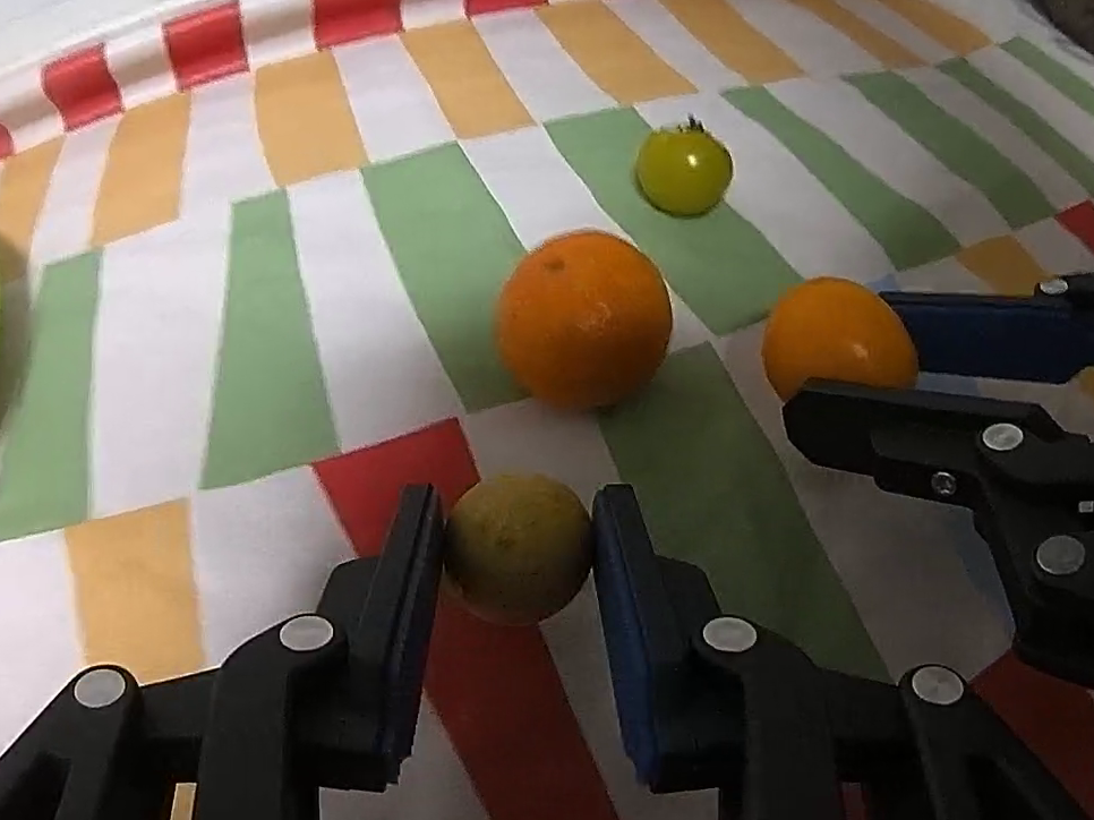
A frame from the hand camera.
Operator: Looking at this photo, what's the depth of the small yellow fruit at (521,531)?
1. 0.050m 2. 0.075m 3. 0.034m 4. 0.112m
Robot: 4.
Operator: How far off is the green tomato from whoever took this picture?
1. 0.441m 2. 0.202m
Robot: 2.
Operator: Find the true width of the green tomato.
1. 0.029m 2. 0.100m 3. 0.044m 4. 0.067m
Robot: 1.
